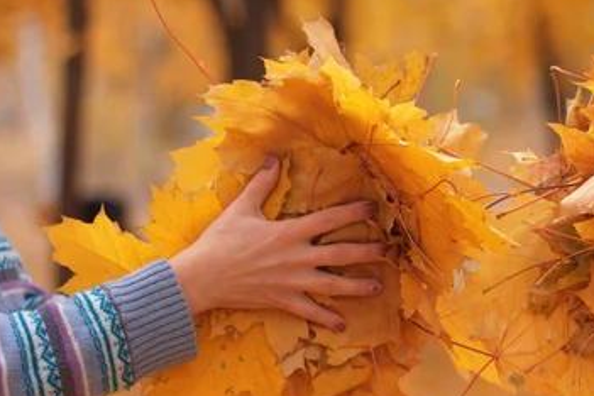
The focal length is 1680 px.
How far back from the lens is the yellow maple leaf at x=97, y=251? Report lengths in metres. A rough figure will do.
=> 1.3 m
The bunch of orange leaves at x=288, y=351 — depth? Report lengths in metres. A rough figure will do.
=> 1.3 m
Compute the depth of the spot at x=532, y=305 in camera coordinates. Report lengths in metres. A rough figure will do.
=> 1.4 m
From the camera, how far is the spot at x=239, y=264? Report lengths in metres. A rough figure will do.
=> 1.3 m
Straight-line distance, the yellow maple leaf at x=97, y=251 to the bunch of orange leaves at x=288, y=351? Report lengths in metres. A rough figure will do.
=> 0.2 m
Tell me how far into the scene the spot at x=374, y=337 sits, measured from the camera. Report lengths in metres. A rough figure will do.
=> 1.3 m
Report the point-to-point distance between the spot at x=12, y=273 and the spot at x=532, y=305. Report lengths in metres. A rough figure will do.
=> 0.4 m
